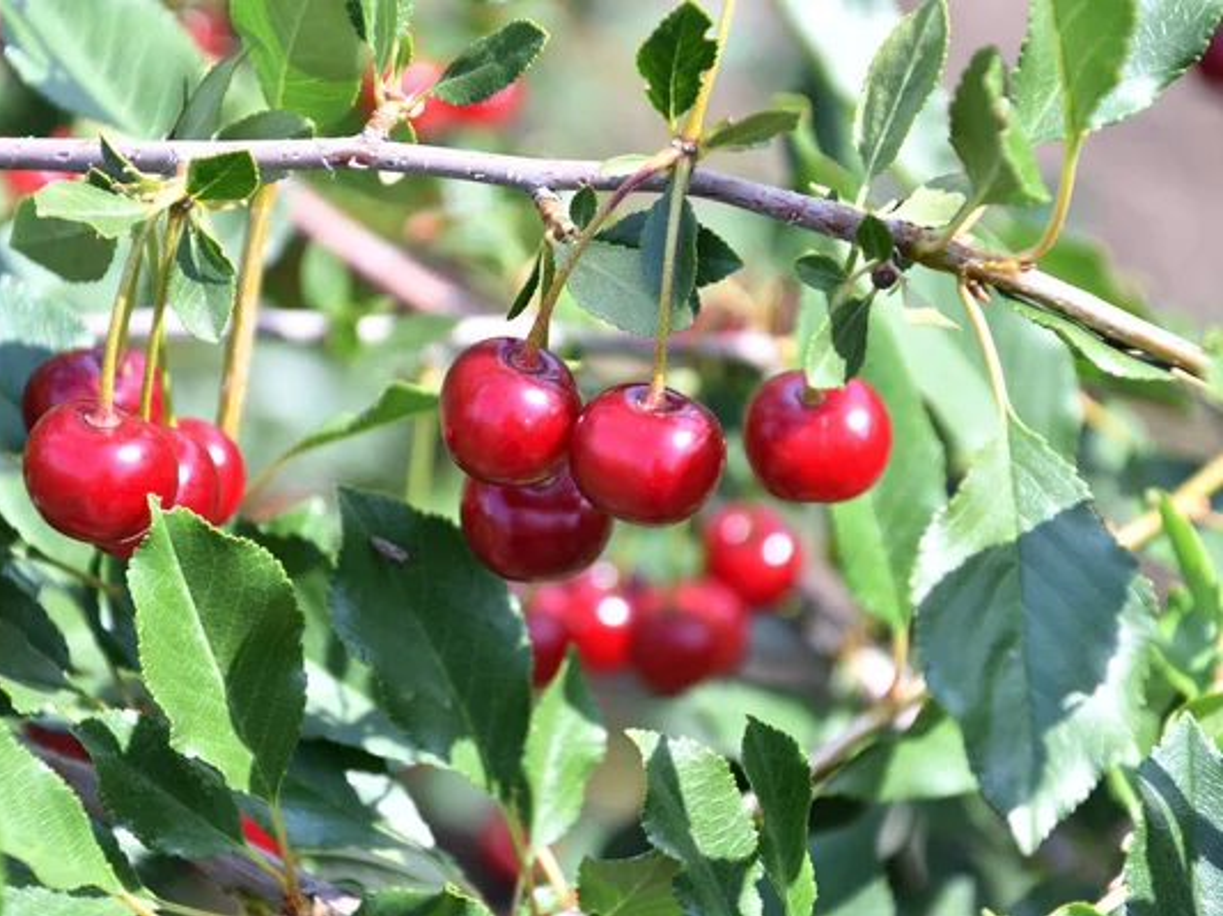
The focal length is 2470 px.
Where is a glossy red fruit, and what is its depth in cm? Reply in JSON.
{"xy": [97, 471], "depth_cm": 29.2}
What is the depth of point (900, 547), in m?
0.38
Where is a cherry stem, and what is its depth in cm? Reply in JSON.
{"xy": [246, 313], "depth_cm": 33.7}
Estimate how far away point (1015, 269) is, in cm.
28.6
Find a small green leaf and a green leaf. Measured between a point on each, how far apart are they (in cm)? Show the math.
Small green leaf: at (434, 639), depth ≈ 32.5 cm
Green leaf: at (1024, 627), depth ≈ 30.2 cm
Offset in the image plane ≈ 7.3 cm
Depth offset = 32.5 - 30.2 = 2.3 cm
Total distance = sqrt(offset in the image plane^2 + depth offset^2) = sqrt(7.3^2 + 2.3^2) = 7.7 cm
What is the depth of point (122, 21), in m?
0.37
